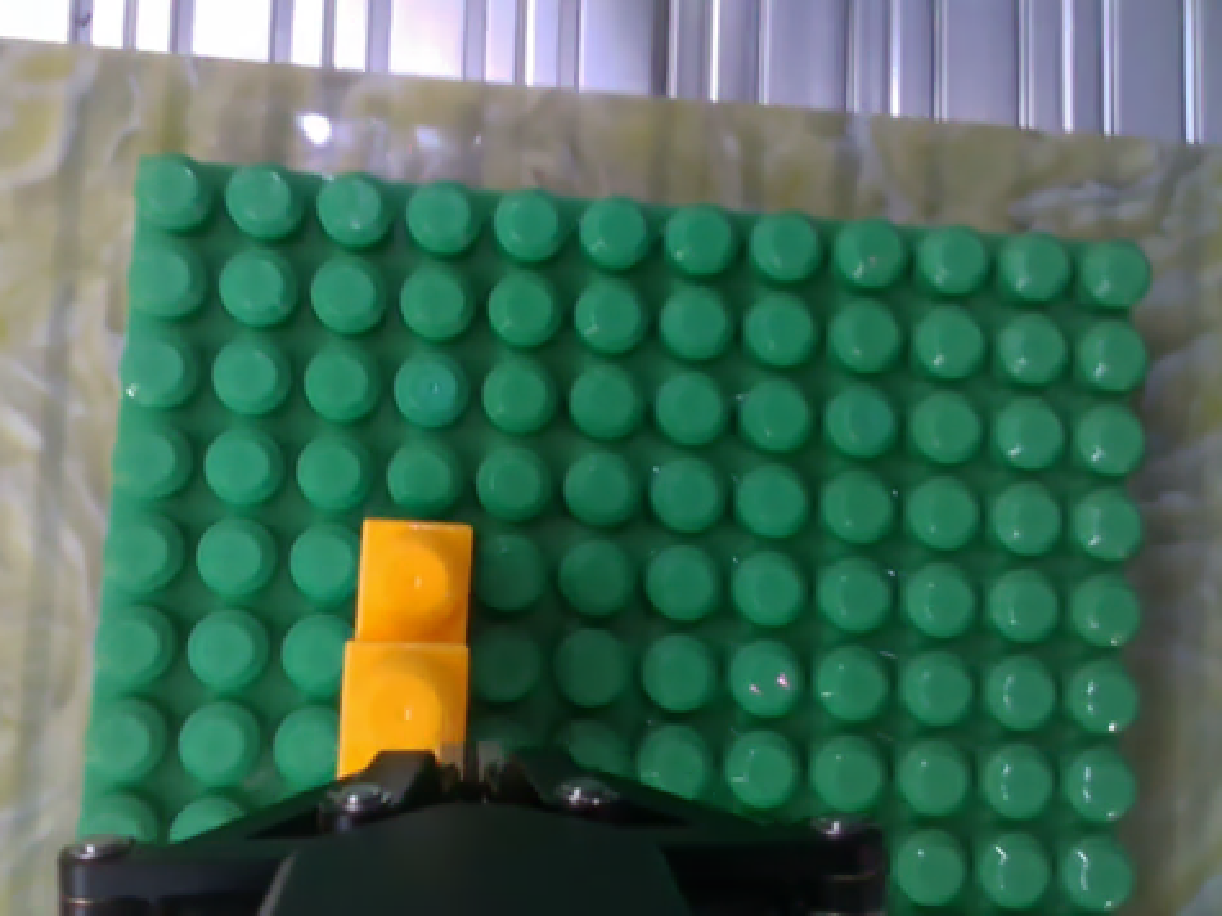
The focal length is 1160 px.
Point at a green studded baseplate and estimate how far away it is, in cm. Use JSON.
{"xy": [770, 428], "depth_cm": 42.4}
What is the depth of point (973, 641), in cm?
43.4
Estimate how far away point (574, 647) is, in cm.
41.2
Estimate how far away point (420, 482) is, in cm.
40.9
